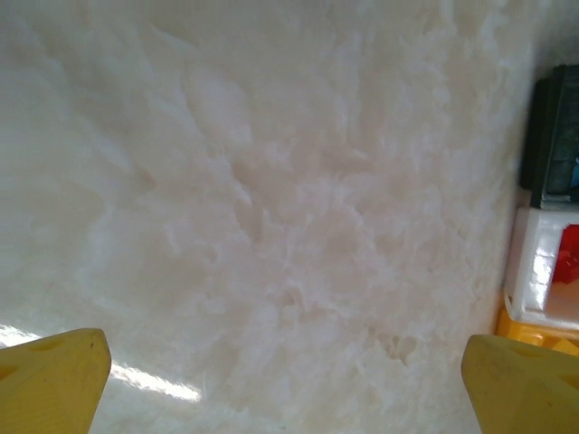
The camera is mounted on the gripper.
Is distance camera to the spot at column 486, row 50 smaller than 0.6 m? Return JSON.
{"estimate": true}

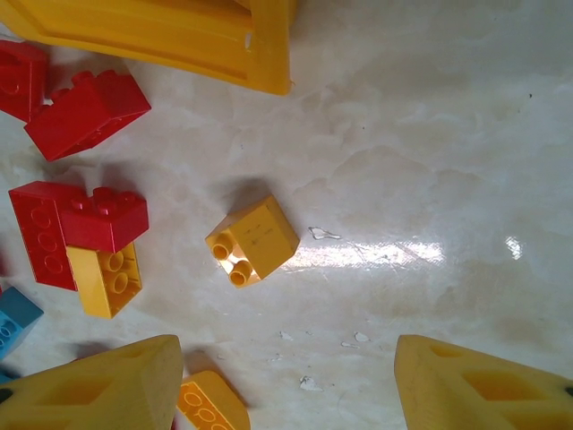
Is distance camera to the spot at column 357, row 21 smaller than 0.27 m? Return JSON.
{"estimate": true}

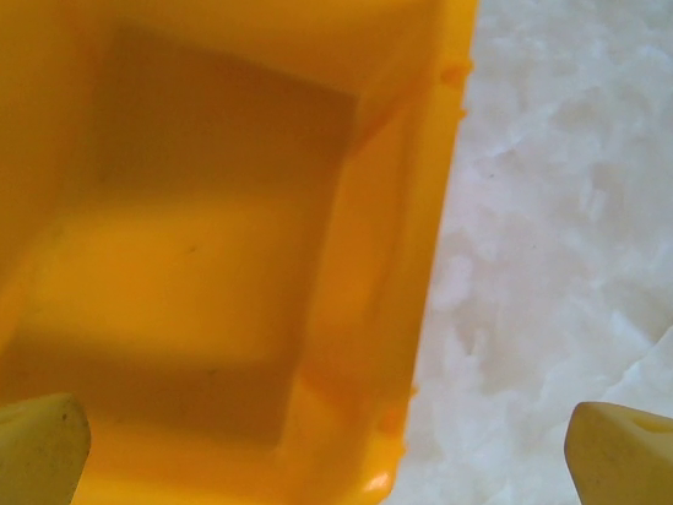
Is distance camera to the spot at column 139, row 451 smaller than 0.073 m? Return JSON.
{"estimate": false}

